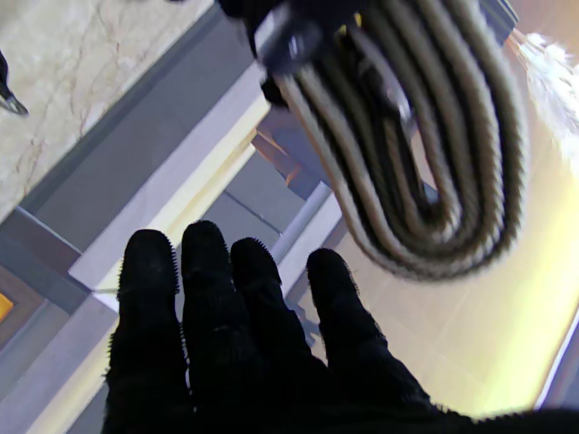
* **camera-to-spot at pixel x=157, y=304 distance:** 101 mm.
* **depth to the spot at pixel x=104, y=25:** 273 mm.
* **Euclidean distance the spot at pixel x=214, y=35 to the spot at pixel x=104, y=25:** 165 mm.
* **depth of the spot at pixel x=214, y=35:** 411 mm.
